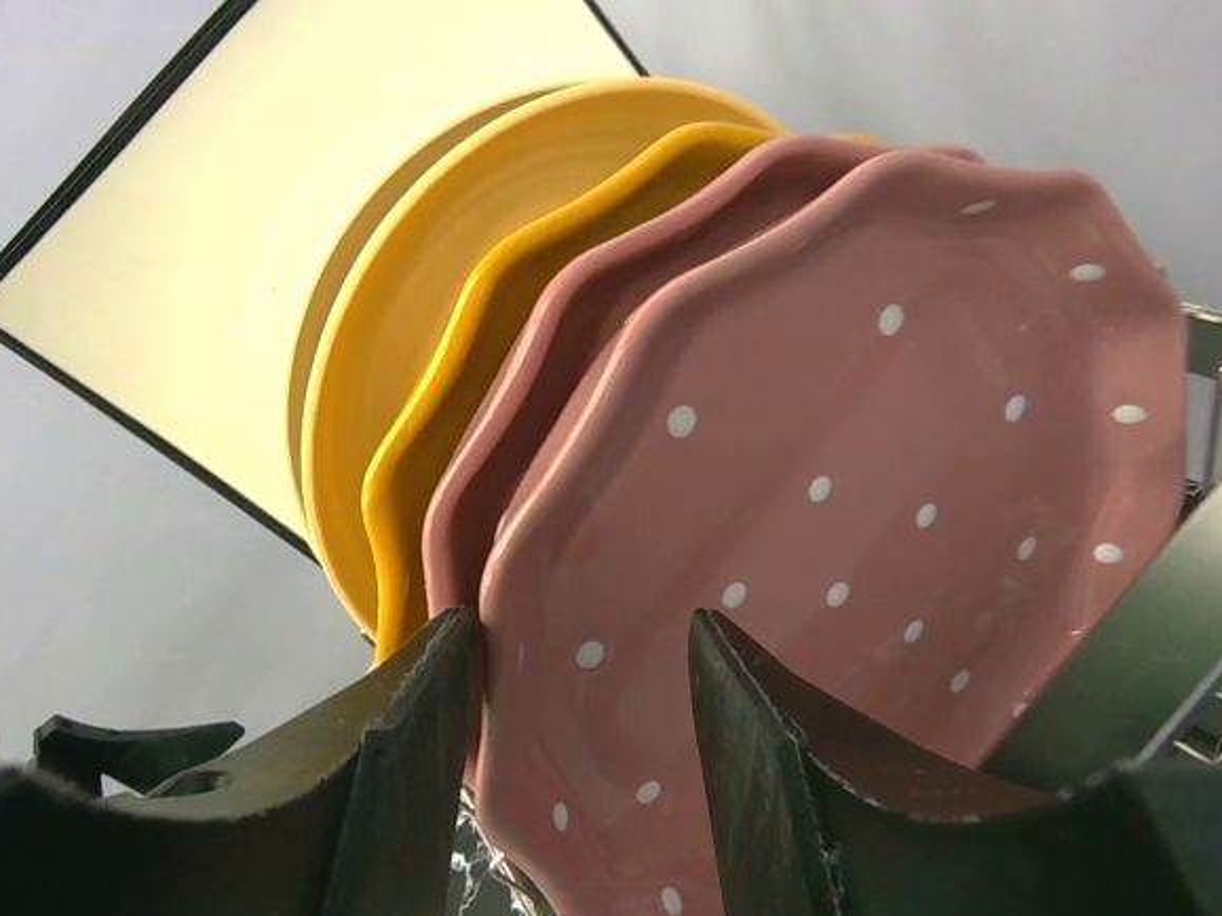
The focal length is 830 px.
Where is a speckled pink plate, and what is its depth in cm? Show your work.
Position in the image: (885, 433)
Opposite edges: (479, 805), (1147, 255)
Apparent size = sqrt((1147 - 479)^2 + (805 - 255)^2) = 865 px
True size ≈ 18.0 cm
Distance = focal length * true size / apparent size = 830 * 18.0 / 865 = 17.3 cm
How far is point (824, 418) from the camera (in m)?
0.17
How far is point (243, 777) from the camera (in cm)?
7.3
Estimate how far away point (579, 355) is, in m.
0.16
